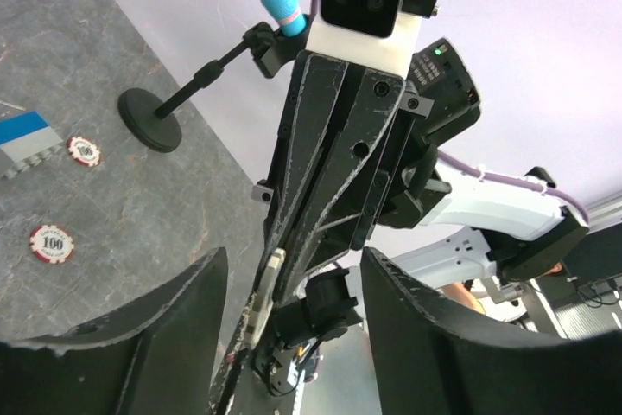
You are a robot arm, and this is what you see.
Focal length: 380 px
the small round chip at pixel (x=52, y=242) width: 40 mm
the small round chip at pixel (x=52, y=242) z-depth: 359 mm
